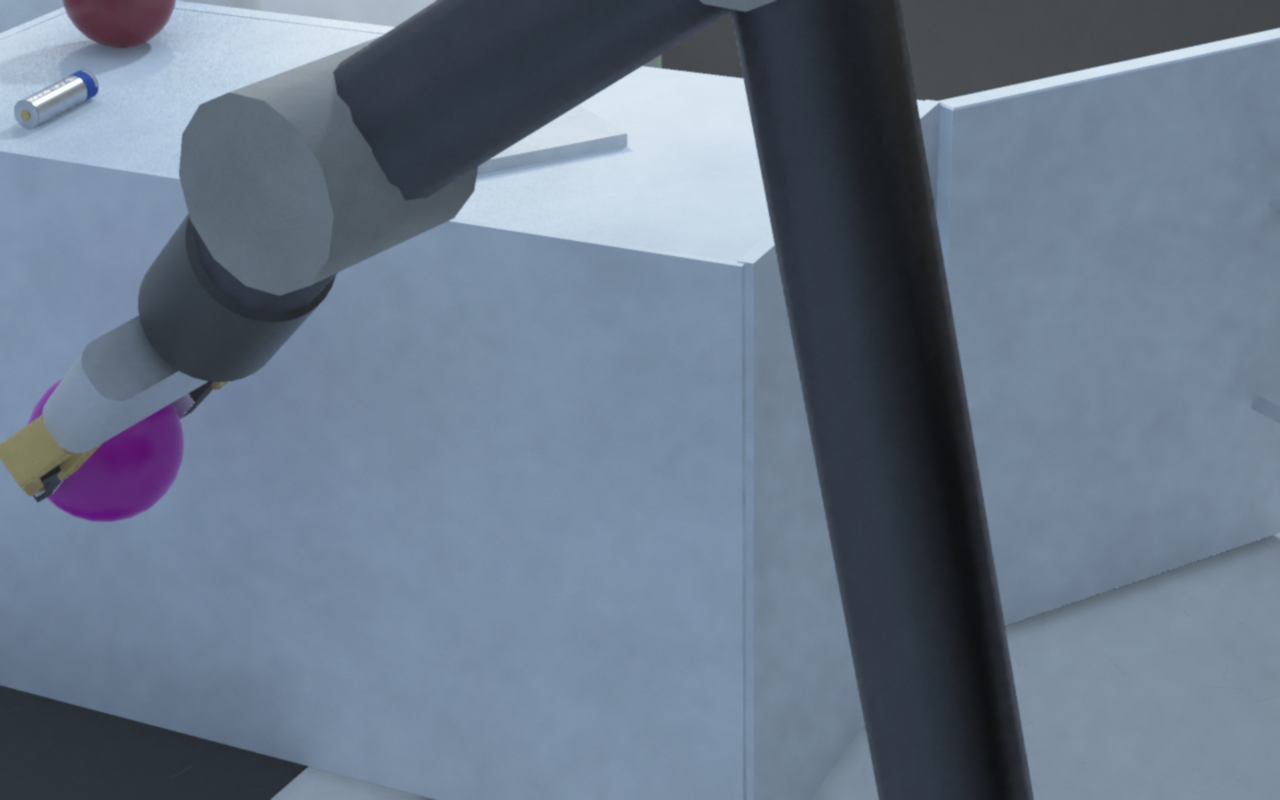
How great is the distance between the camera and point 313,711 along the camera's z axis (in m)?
1.18

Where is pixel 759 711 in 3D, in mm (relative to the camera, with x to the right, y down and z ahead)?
(52, 135, 1076)

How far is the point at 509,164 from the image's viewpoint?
1.09m

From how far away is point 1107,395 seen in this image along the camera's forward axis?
1276mm

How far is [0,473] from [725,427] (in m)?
0.40

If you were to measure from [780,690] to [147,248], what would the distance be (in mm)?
344

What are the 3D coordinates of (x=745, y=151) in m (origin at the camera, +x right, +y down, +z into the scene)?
(0.047, -0.111, 1.107)

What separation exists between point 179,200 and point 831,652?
1.185 feet

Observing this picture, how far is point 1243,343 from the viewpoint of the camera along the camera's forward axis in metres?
1.31

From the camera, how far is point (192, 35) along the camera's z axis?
50.79 inches

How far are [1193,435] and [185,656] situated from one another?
53.8 centimetres

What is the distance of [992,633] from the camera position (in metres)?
0.82

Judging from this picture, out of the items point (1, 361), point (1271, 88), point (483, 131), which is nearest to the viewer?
point (483, 131)

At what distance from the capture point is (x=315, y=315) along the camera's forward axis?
1085 millimetres

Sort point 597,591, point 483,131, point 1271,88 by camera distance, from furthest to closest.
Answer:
point 1271,88, point 597,591, point 483,131

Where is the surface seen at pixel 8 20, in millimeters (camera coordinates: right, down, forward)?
(-1174, -705, 4617)

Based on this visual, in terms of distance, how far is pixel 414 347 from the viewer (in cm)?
106.8

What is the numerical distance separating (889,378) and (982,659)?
0.339 ft

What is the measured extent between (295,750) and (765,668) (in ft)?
0.84

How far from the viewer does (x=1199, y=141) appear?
4.084 feet

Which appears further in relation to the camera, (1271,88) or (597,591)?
(1271,88)

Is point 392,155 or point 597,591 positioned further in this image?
point 597,591
